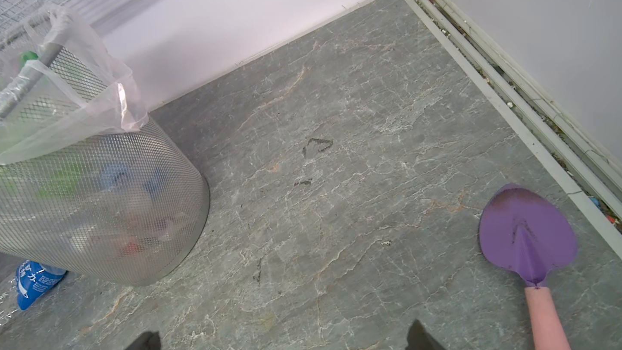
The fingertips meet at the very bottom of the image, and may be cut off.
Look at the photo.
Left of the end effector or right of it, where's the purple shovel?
right
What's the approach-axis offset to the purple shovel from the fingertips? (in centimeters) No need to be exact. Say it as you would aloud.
sixteen centimetres
